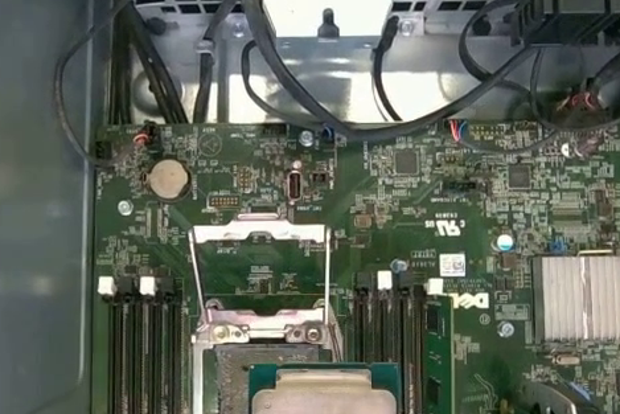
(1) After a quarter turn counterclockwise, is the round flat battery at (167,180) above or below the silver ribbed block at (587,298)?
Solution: Below
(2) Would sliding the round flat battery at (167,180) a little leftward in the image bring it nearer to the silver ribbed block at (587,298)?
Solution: No
